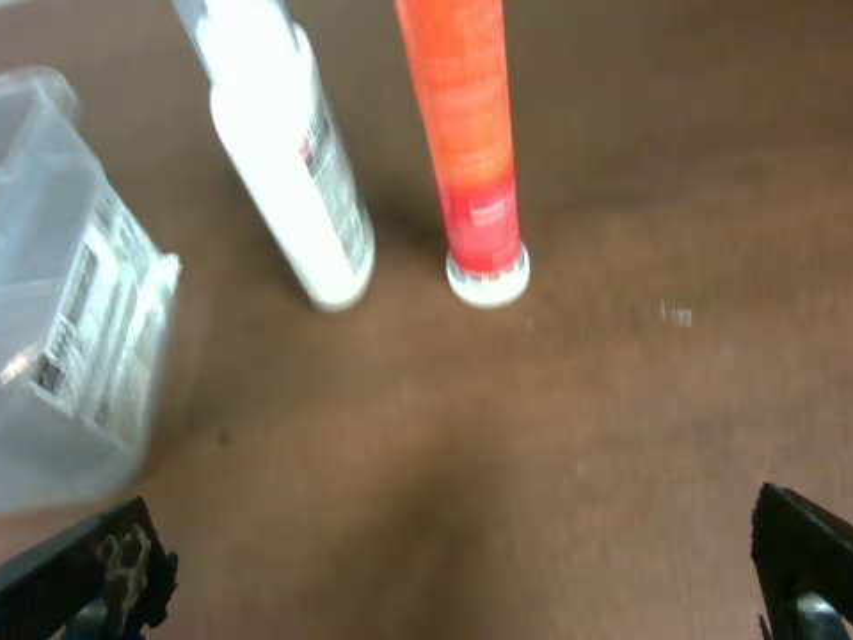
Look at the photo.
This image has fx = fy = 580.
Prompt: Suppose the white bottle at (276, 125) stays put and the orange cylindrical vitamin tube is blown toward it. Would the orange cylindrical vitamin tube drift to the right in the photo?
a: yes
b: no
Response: b

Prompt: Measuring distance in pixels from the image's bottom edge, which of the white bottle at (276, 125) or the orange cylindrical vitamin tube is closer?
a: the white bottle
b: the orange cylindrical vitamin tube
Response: a

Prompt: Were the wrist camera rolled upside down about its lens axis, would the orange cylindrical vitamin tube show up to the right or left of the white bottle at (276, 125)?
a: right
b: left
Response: b

